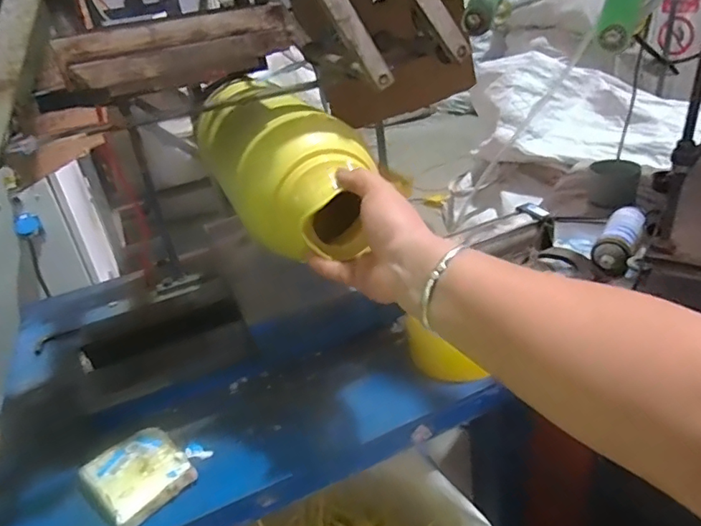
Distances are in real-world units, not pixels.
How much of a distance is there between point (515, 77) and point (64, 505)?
1.498 metres

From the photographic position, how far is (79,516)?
52.8cm

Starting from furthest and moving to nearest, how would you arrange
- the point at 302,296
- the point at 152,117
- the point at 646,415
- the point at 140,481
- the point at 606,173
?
1. the point at 606,173
2. the point at 152,117
3. the point at 302,296
4. the point at 140,481
5. the point at 646,415

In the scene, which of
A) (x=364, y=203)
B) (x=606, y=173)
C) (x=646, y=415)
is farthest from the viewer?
(x=606, y=173)

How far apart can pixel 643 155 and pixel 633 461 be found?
1283mm

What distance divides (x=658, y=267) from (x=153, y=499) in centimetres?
63.2

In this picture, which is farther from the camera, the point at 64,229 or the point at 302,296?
the point at 64,229

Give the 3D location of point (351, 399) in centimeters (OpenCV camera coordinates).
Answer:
(0.1, 16.3, 61.2)

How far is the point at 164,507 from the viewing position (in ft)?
1.719

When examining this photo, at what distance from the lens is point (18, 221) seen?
113.3 centimetres

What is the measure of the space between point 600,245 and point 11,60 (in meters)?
0.861

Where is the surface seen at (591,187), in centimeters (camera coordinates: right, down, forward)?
(53.0, -16.6, 112.6)

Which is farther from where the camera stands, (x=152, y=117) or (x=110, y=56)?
(x=152, y=117)

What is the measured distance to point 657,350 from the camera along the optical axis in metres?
0.263

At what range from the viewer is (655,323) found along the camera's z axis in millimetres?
273

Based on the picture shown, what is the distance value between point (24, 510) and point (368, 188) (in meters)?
0.497

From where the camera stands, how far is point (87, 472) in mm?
532

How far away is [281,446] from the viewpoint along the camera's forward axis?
583 mm

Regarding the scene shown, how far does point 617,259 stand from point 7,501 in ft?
3.013

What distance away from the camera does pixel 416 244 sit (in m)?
0.369

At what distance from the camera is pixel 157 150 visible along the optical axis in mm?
2143

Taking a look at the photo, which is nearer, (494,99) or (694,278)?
(694,278)

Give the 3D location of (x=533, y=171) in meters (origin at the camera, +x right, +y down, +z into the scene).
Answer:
(0.554, -0.277, 1.549)
